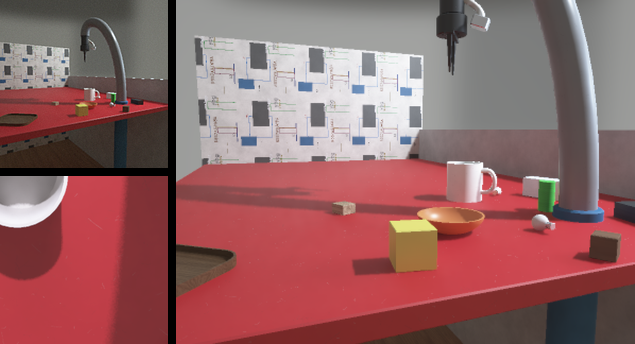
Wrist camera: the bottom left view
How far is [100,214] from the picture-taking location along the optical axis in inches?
15.82

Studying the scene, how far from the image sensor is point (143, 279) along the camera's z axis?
0.43 meters

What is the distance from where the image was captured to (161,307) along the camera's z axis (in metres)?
0.45

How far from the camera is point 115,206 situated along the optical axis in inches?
15.81

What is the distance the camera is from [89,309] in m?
0.43

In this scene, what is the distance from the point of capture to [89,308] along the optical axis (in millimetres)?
435
